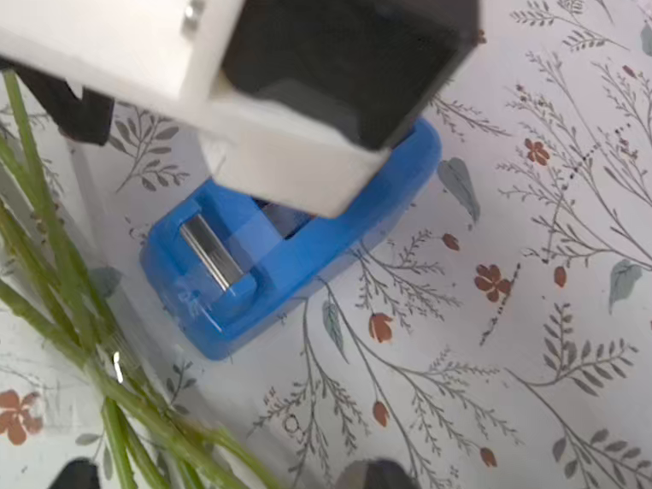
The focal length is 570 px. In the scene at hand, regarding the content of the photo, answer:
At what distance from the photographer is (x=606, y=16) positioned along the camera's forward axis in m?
0.388

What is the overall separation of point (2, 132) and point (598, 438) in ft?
0.900

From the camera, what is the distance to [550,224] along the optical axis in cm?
30.3

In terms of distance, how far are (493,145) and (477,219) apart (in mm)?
45

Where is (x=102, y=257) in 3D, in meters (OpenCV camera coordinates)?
(-0.089, 0.005, 0.218)

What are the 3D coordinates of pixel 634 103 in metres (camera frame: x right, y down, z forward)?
(0.176, -0.080, 0.361)

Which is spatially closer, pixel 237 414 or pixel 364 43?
pixel 364 43

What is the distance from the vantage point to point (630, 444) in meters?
0.272

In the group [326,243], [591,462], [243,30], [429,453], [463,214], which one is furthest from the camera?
[463,214]

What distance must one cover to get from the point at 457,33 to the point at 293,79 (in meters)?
0.023

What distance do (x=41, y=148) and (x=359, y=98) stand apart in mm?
188

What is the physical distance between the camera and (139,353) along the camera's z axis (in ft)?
0.692

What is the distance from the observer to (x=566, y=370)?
0.274 m

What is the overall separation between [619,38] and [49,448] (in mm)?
383

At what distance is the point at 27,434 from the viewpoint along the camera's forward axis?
0.188 meters

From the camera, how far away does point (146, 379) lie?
0.208m

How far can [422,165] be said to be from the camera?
228mm

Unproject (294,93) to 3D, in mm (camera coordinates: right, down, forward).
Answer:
(-5, -21, 84)

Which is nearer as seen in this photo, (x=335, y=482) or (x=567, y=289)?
(x=335, y=482)

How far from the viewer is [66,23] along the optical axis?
0.073 meters

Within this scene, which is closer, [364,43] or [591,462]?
[364,43]

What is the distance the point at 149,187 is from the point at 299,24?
0.577ft

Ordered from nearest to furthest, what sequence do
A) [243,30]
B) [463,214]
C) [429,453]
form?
1. [243,30]
2. [429,453]
3. [463,214]
